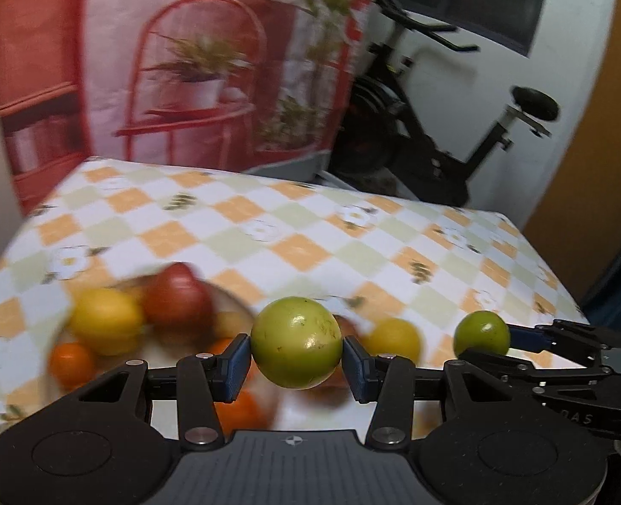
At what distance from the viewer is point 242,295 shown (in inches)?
12.06

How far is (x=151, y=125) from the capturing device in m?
0.695

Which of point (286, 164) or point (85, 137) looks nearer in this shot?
point (85, 137)

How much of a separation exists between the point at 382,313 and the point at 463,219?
34.1 cm

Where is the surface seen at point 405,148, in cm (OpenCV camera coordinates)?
(41.6, -45.2, 129.6)

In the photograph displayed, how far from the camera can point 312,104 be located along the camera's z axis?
1.127 metres

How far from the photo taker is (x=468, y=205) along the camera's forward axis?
145.6 cm

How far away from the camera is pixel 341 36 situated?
996mm

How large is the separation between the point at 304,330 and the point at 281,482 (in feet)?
0.286

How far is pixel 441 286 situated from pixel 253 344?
31.9 centimetres

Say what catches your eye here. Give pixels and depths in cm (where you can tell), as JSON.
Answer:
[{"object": "yellow fruit", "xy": [105, 318], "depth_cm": 19.0}, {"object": "pale plate", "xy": [233, 298], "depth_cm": 26.8}, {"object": "red apple", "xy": [177, 295], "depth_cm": 21.7}, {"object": "desk", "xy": [301, 242], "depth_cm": 39.0}, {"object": "yellow-green fruit", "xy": [296, 347], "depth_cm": 12.9}, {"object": "exercise bike", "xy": [432, 171]}]

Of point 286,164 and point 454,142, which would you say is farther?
point 454,142

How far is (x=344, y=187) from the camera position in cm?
145.2

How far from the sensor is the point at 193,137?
0.821 metres

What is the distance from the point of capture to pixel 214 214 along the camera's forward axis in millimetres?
395

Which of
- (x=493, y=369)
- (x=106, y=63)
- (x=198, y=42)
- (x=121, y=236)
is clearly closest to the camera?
(x=493, y=369)

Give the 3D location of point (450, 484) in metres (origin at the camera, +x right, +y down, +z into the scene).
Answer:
(0.026, 0.041, 0.042)

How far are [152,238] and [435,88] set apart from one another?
1.482 m
